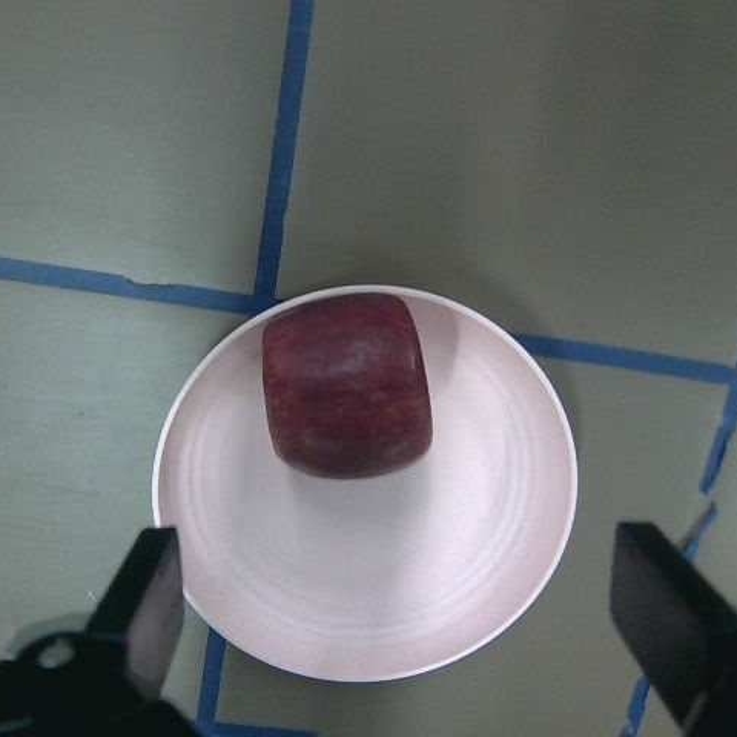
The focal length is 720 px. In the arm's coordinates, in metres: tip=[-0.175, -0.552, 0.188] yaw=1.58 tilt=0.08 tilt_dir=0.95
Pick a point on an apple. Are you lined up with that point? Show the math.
Apple: pixel (346, 384)
Where the gripper would land: (360, 397)
Offset right in the image: about -0.006 m
Offset up in the image: about 0.004 m
Image right, in the arm's axes = (cos(yaw), sin(yaw)) = (cos(1.58), sin(1.58)) = (-0.009, 1.000)
Image up, in the arm's axes = (-sin(yaw), cos(yaw)) = (-1.000, -0.009)
Move = offset right * image right + offset up * image up = -0.006 * (-0.009, 1.000) + 0.004 * (-1.000, -0.009) = (-0.004, -0.006) m
New position = tip + move = (-0.175, -0.552) + (-0.004, -0.006) = (-0.179, -0.558) m
Length of the move = sqrt((-0.004)^2 + (-0.006)^2) = 0.007 m
Lined up (within 0.02 m)? 0.007 < 0.02, so yes
